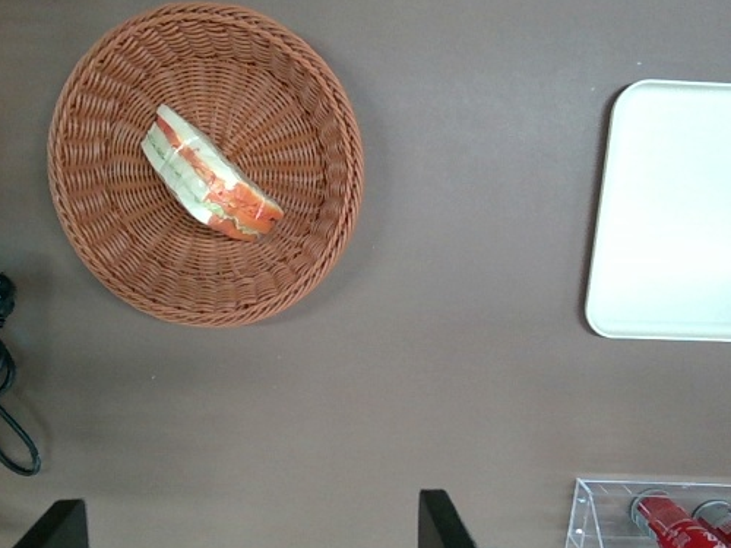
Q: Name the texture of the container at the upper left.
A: Woven wicker
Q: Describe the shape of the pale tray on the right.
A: Rectangular with rounded corners
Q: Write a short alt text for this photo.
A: A wrapped sandwich lies in a wicker basket on a grey surface, with a white tray and red cans nearby.
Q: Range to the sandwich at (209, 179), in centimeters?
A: 49.5
